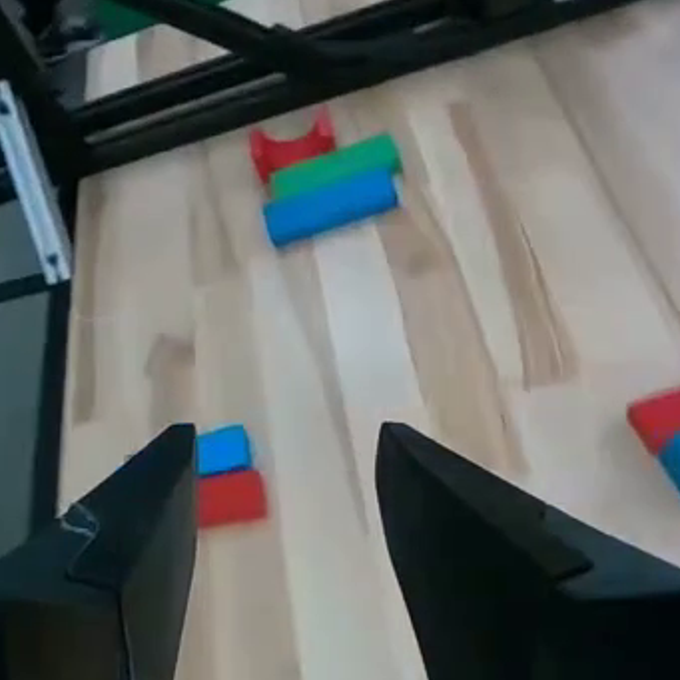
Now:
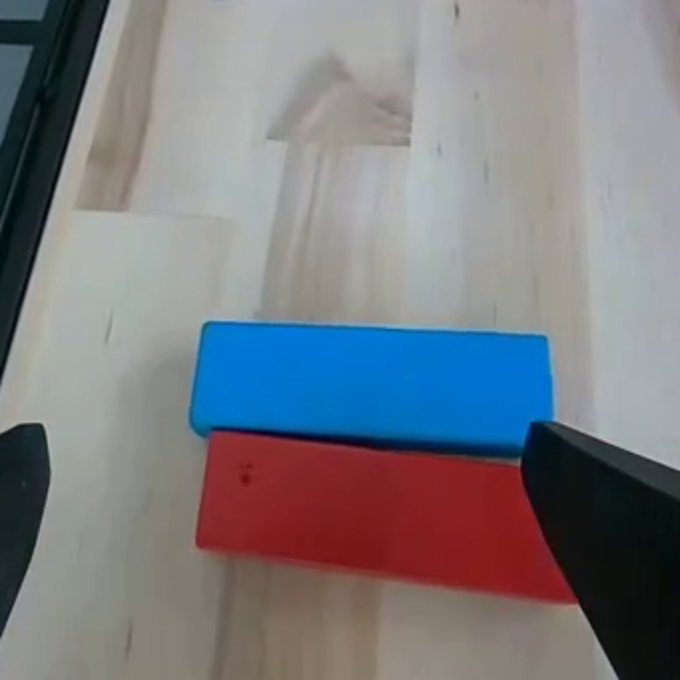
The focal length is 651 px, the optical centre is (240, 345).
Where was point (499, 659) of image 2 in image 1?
[245, 544]
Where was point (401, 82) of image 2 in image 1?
[190, 338]
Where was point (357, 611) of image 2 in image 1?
[196, 542]
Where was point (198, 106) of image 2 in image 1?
[113, 369]
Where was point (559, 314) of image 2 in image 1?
[255, 415]
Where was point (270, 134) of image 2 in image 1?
[143, 373]
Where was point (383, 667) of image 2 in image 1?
[207, 558]
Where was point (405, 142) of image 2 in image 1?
[194, 362]
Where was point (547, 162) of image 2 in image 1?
[247, 355]
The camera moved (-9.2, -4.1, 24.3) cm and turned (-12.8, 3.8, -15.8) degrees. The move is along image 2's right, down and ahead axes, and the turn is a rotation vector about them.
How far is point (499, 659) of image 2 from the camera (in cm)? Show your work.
Same point in image 1: (245, 544)
Lens distortion: small
Without the rotation = (245, 544) rotated by (12.8, -3.8, 15.8) degrees = (170, 383)
Disparity in x = 170 − 499 = -329 px
Pixels from centre = 170 − 240 = -70 px
Depth = (focal length × move right − pixels from centre × move ahead) ÷ disparity = (651 × (-9.2) − (-70) × 24.3) ÷ (-329) = (-5989.2 − (-1701)) ÷ (-329) = -4288.2 ÷ (-329) = 13.0 cm
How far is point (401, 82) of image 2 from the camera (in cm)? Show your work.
Same point in image 1: (190, 338)
Lens distortion: small
Without the rotation = (190, 338) rotated by (12.8, -3.8, 15.8) degrees = (169, 171)
Disparity in x = 169 − 401 = -232 px
Pixels from centre = 169 − 240 = -71 px
Depth = (focal length × move right − pixels from centre × move ahead) ÷ disparity = (651 × (-9.2) − (-71) × 24.3) ÷ (-232) = (-5989.2 − (-1725.3)) ÷ (-232) = -4263.9 ÷ (-232) = 18.4 cm
